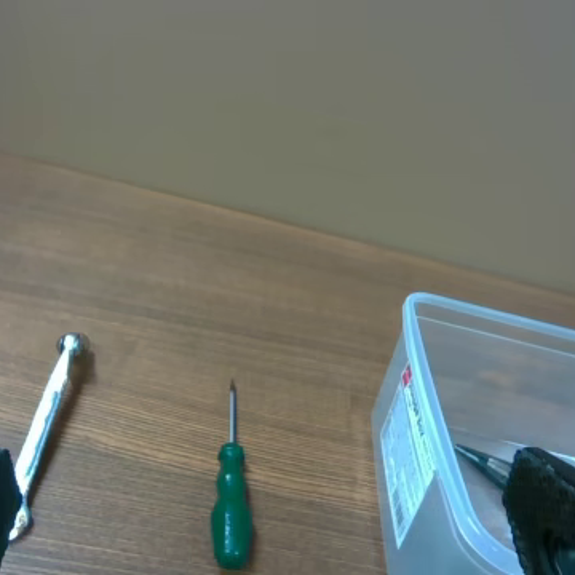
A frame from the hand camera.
Question: For a viewer looking at a mirror reflection of this photo, which item sits on the right-hand side, the silver wrench at [75, 344] or the thin metal shaft at [235, 398]? Answer in JSON.
Answer: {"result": "the silver wrench"}

Question: From the viewpoint of someone facing the lens, which side is the screwdriver at [230, 511] on when compared to the silver wrench at [75, 344], right or left? Answer in JSON.
Answer: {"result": "left"}

